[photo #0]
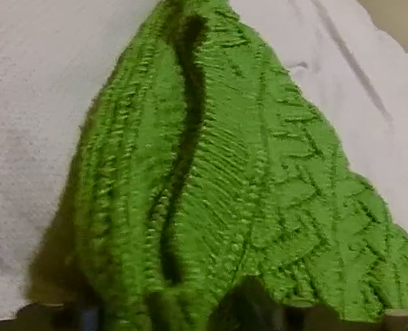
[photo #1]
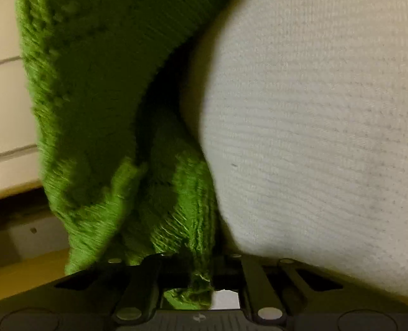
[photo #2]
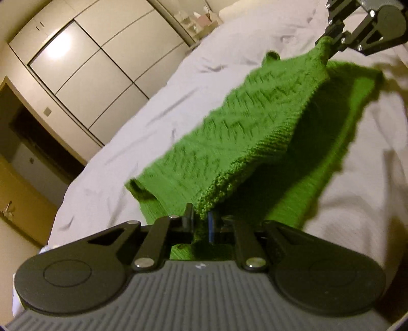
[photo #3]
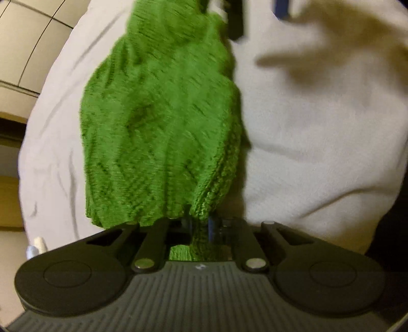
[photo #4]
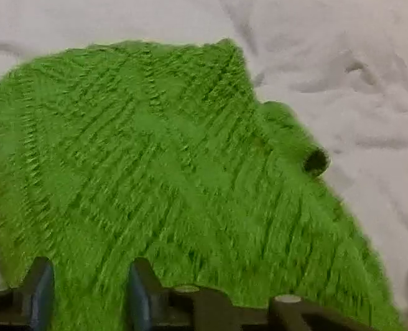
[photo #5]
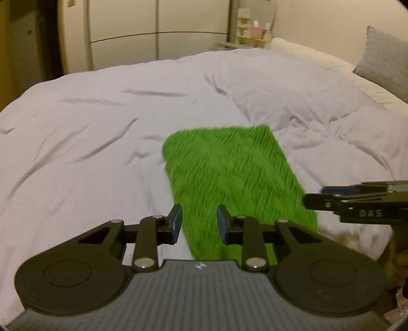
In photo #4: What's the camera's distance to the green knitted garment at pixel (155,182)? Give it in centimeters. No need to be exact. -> 17 cm, roughly.
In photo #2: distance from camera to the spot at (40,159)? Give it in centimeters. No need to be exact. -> I'd say 222 cm.
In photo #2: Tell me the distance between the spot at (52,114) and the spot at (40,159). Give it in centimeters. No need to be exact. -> roughly 118 cm
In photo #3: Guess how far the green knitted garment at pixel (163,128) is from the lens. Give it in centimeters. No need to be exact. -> That's 20 cm.
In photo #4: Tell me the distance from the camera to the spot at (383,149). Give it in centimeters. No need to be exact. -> 36 cm.
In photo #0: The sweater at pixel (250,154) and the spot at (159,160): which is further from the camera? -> The sweater at pixel (250,154) is further away.
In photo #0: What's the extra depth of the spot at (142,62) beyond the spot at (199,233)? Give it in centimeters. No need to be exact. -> Looks like 4 cm.
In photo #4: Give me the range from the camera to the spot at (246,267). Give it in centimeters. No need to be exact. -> The spot at (246,267) sits about 16 cm away.
